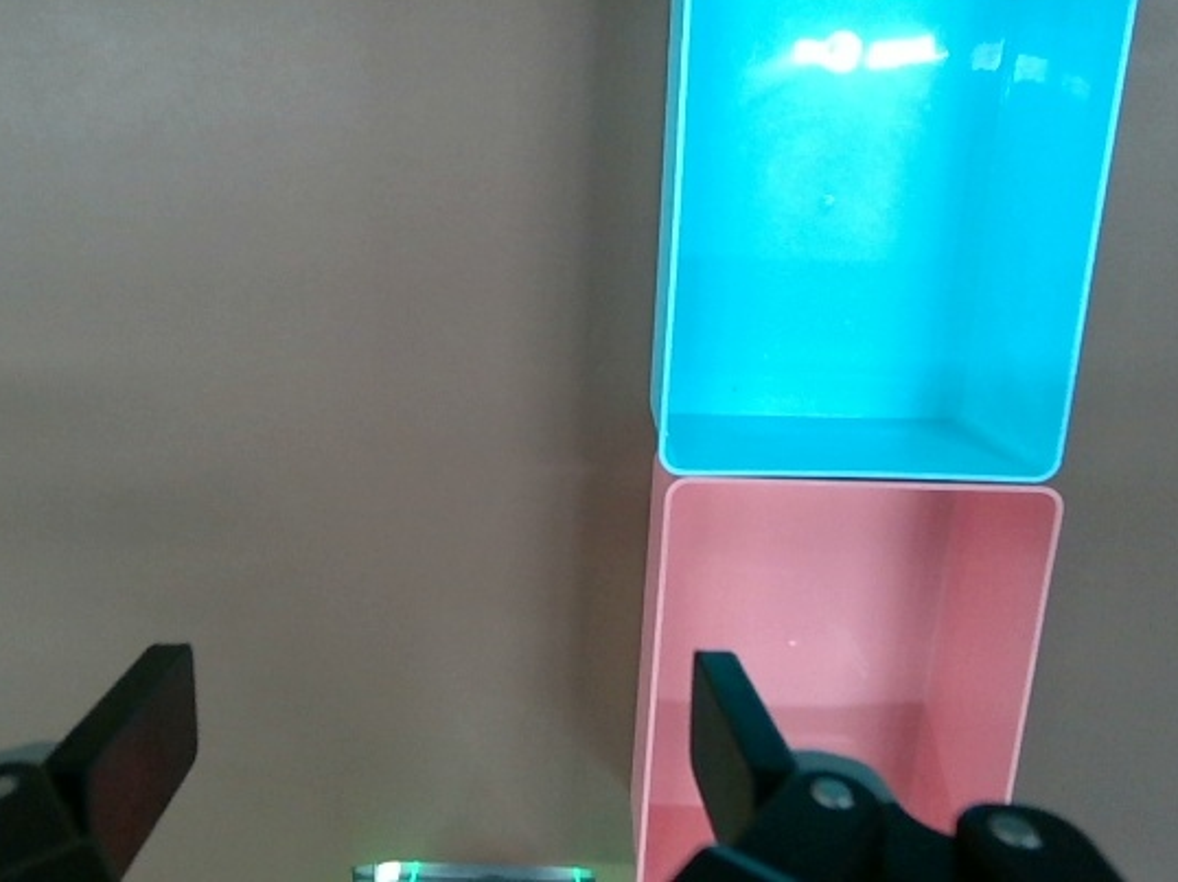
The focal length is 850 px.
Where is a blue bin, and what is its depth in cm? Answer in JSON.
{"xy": [898, 66], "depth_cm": 55.4}
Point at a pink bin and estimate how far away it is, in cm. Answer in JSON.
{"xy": [879, 607], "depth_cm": 62.6}
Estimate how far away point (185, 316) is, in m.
0.593
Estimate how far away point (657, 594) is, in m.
0.534
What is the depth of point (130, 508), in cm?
62.2
